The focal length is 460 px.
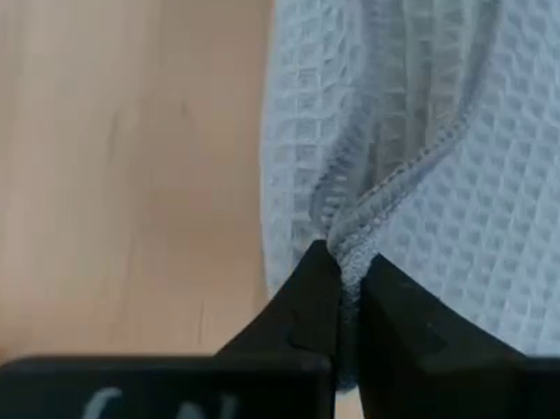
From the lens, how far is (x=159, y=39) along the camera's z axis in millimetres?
157

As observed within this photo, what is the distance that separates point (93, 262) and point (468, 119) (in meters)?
0.138

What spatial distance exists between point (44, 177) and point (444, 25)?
146 mm

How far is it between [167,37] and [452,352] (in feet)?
0.455

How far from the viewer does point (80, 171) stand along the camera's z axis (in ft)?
0.534

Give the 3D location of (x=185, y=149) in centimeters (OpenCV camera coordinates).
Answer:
(-3.2, -2.1, 16.0)

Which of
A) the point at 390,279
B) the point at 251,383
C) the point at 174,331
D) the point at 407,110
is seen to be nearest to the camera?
the point at 251,383

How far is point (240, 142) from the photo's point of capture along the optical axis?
15.8cm

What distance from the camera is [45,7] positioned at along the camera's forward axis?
0.159 metres

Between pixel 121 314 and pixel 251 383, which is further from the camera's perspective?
pixel 121 314

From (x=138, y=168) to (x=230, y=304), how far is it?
0.189 feet

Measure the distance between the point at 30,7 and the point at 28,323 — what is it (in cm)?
11.2

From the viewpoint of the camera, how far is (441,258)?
146mm

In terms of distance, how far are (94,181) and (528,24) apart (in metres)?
0.156

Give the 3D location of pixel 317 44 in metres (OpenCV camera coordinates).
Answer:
(0.012, -0.053, 0.144)

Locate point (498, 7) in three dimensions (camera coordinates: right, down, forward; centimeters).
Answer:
(7.1, -6.5, 14.1)

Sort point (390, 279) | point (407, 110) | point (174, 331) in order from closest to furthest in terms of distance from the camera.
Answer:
point (390, 279) → point (407, 110) → point (174, 331)

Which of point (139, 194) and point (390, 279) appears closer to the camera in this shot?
point (390, 279)

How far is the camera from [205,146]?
159mm

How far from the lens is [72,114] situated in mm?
161

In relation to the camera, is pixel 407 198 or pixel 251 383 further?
pixel 407 198

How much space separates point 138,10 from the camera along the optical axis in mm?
156

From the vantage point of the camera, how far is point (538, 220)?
149 millimetres
